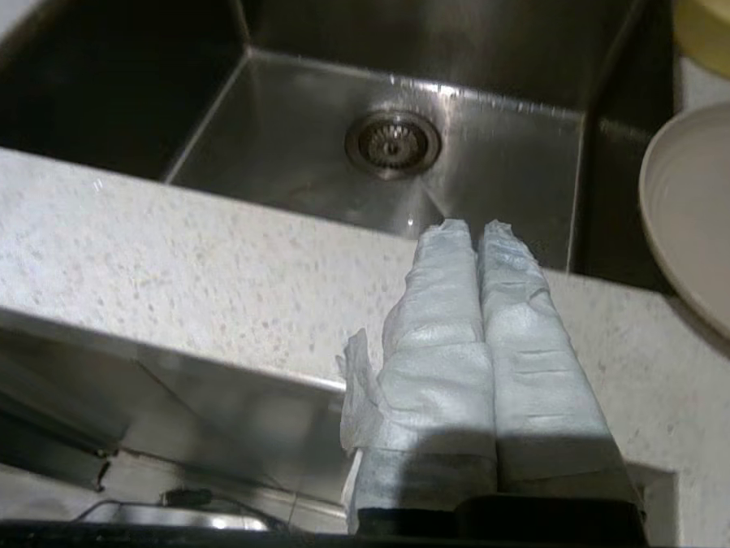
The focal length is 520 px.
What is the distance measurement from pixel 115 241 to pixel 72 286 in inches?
1.27

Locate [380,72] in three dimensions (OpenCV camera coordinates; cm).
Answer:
(2.2, -26.6, 69.3)

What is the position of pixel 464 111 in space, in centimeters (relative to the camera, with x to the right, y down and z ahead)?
(12.9, -21.0, 66.7)

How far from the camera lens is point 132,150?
0.561m

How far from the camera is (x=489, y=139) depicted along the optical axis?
25.27 inches

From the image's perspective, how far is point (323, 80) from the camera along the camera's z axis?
703 millimetres

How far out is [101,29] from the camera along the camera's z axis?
491 mm

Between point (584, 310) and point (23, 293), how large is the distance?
29.8 centimetres

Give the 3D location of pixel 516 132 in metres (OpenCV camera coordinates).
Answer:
(0.193, -0.179, 0.647)

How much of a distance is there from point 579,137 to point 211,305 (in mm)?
531

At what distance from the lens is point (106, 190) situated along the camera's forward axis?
0.328 meters

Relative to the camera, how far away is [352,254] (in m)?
0.301

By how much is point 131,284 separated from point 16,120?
235mm

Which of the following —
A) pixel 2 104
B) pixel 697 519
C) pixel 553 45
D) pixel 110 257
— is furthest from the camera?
pixel 553 45

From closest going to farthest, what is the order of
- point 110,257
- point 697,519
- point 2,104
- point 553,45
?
1. point 697,519
2. point 110,257
3. point 2,104
4. point 553,45

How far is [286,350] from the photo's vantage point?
0.271 metres

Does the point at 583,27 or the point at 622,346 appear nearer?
the point at 622,346

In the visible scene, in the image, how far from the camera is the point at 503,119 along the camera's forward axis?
2.160 feet

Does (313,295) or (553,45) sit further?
(553,45)

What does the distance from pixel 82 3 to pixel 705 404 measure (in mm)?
547

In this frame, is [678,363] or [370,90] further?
[370,90]

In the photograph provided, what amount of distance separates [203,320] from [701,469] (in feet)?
0.833

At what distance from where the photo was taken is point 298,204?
0.604m
